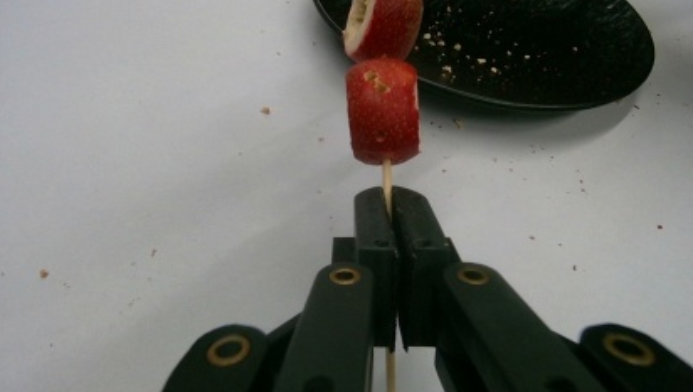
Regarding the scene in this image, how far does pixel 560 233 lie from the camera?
0.155 metres

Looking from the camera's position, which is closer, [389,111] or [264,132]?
[389,111]

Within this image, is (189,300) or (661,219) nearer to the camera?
(189,300)

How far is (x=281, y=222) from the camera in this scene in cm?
14.5

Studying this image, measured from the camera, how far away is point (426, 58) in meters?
0.198

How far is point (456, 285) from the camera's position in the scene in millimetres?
67

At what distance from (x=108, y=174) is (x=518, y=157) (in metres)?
0.186

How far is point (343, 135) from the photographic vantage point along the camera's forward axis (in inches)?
6.93

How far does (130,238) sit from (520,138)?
0.183 m

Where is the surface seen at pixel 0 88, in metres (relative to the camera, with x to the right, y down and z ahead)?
(-0.163, -0.051, 0.174)

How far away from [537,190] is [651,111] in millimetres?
111

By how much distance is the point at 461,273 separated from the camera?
7.1cm

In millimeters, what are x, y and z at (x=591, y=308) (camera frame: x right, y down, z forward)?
(93, 43, 136)

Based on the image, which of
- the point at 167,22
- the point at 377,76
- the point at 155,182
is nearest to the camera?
the point at 377,76

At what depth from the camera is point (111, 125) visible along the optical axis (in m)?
0.166

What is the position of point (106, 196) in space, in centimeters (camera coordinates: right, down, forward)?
(-9.5, 0.0, 14.5)

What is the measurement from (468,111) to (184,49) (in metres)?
0.159

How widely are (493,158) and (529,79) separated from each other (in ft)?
0.184

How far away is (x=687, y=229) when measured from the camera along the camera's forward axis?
162mm

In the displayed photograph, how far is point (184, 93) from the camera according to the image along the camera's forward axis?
0.599 ft

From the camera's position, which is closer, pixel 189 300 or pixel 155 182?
pixel 189 300

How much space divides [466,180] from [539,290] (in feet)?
0.180

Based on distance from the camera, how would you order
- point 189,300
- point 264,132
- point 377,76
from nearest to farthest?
point 377,76 < point 189,300 < point 264,132
